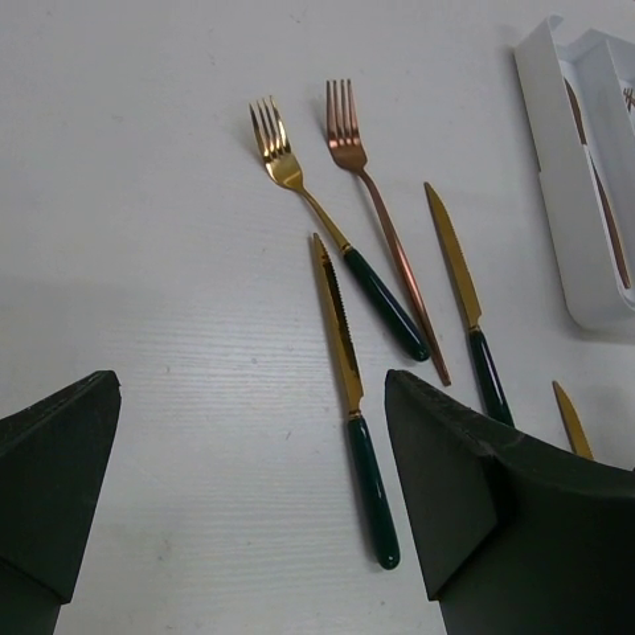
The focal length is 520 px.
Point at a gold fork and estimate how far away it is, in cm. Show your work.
Pixel: (281, 162)
Opposite edges: (251, 104), (402, 347)
Size in pixels = √((402 − 251)² + (347 − 104)²) = 286 px
Actual size ≈ 18.5 cm
Depth = focal length × actual size / size in pixels = 520 × 18.5 / 286 = 33.6 cm
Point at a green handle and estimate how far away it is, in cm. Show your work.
Pixel: (375, 502)
Opposite edges: (354, 419), (391, 568)
Size in pixels = √((391 − 354)² + (568 − 419)²) = 154 px
Actual size ≈ 8.0 cm
Depth = focal length × actual size / size in pixels = 520 × 8.0 / 154 = 27.0 cm
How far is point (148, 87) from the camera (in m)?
0.314
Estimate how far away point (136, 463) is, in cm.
25.0
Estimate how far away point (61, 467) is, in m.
0.109
